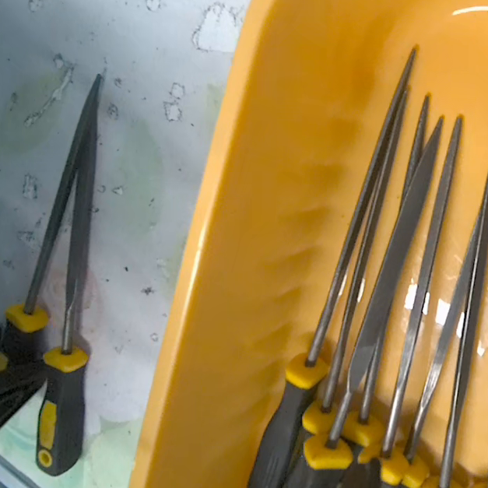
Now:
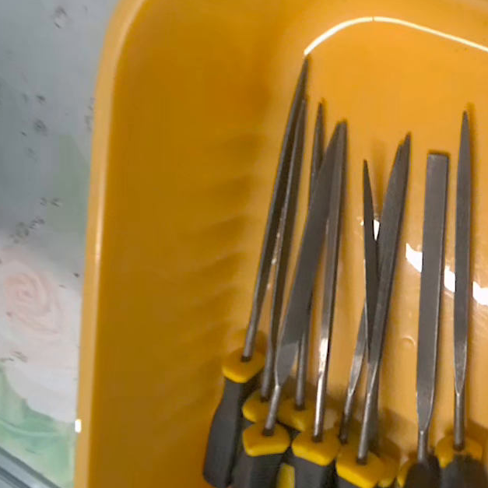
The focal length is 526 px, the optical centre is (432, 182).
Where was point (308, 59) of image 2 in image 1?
[416, 48]
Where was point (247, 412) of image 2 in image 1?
[307, 422]
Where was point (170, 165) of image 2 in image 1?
[285, 135]
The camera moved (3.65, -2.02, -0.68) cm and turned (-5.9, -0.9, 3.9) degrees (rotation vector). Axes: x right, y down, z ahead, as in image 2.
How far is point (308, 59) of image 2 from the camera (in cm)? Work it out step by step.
Match in image 1: (416, 48)
Lens distortion: small, but non-square pixels can throw off triangulation
Estimated depth ≈ 18.1 cm
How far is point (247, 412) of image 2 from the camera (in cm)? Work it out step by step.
Match in image 1: (307, 422)
Lens distortion: small, but non-square pixels can throw off triangulation
Estimated depth ≈ 21.0 cm
